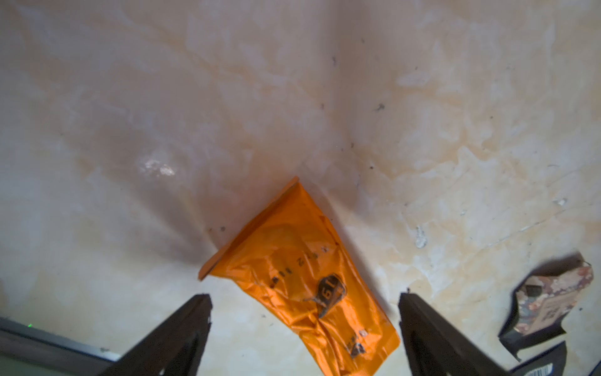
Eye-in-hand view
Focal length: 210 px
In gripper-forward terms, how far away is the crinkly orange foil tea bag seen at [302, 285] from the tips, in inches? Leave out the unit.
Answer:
0.4
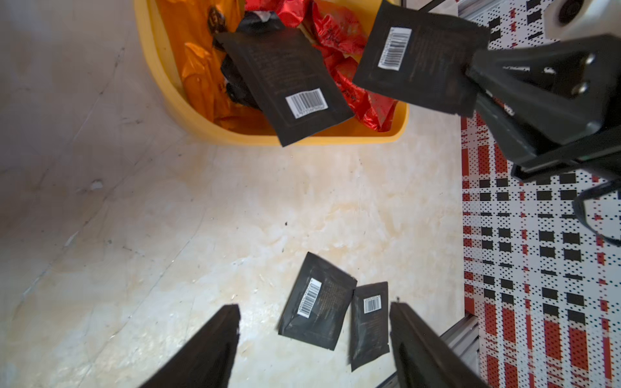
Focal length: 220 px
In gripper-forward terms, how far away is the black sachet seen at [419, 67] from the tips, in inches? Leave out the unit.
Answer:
5.1
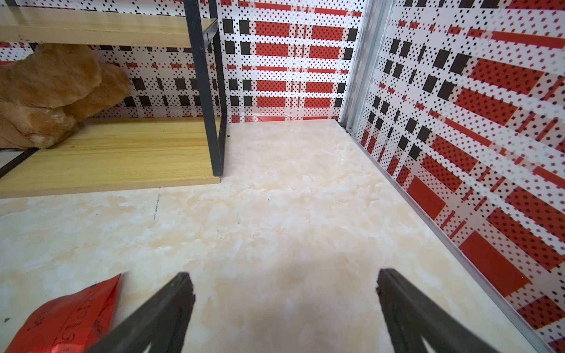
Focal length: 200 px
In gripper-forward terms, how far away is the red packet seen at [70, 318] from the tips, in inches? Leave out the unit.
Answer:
1.1
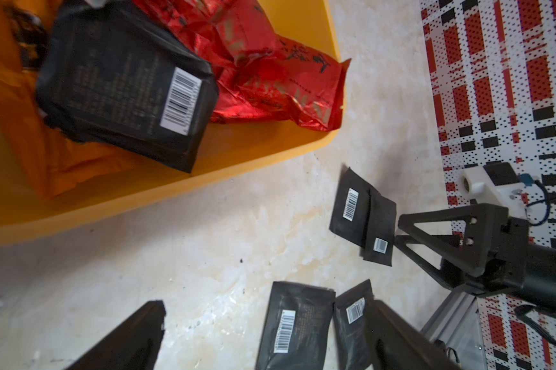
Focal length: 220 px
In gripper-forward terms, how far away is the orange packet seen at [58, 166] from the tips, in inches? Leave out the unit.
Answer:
1.8
